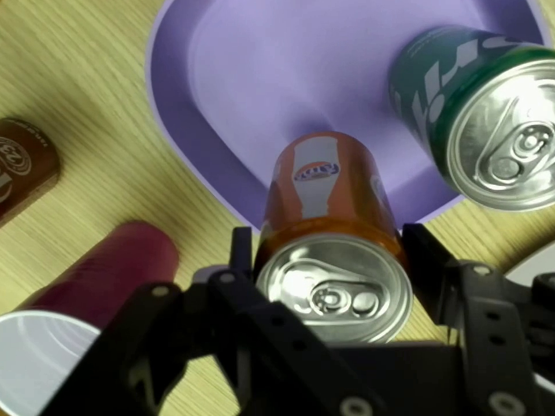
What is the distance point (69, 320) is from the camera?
188 mm

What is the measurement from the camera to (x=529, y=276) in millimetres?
289

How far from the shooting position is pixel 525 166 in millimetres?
152

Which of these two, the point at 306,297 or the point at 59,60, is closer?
the point at 306,297

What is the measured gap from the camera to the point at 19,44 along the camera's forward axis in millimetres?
250

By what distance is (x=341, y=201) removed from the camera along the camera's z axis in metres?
0.152

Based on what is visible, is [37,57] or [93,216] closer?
[37,57]

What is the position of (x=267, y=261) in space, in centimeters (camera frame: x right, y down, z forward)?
(-0.4, 1.8, 14.1)

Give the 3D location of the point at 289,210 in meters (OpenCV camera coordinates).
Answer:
(0.004, 0.001, 0.155)

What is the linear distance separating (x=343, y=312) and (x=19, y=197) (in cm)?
20.2

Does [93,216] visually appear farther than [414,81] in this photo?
Yes

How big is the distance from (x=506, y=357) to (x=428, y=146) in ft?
0.323

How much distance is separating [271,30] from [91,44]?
10.9 cm

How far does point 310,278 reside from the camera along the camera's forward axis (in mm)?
141

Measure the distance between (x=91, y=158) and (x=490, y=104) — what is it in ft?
0.789

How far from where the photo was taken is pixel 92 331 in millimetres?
190

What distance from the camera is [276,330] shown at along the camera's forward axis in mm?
89
